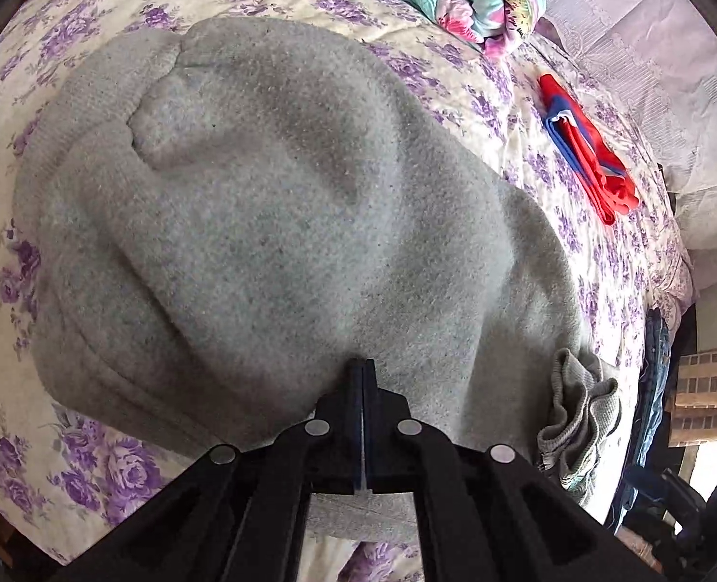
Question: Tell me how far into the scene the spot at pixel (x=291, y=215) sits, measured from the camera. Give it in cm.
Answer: 10.1 cm

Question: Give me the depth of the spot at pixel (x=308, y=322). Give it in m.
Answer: 0.108 m

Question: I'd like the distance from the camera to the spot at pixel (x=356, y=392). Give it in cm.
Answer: 9.8 cm

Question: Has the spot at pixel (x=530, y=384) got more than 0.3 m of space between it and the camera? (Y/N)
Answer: N

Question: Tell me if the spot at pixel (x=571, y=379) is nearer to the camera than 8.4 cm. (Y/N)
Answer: N

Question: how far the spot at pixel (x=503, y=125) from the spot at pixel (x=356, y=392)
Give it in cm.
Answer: 27.0 cm

